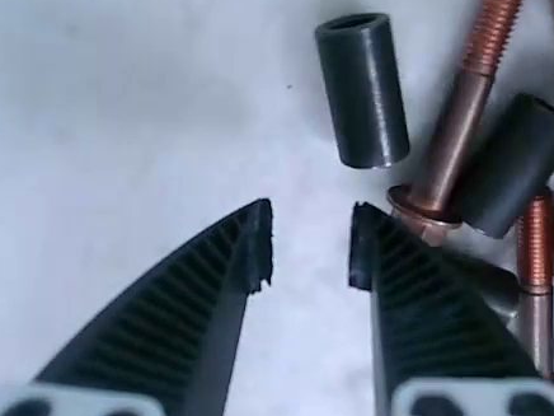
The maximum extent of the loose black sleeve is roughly 0.04 m.
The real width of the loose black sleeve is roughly 0.02 m.
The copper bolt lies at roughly 0.14 m from the camera.
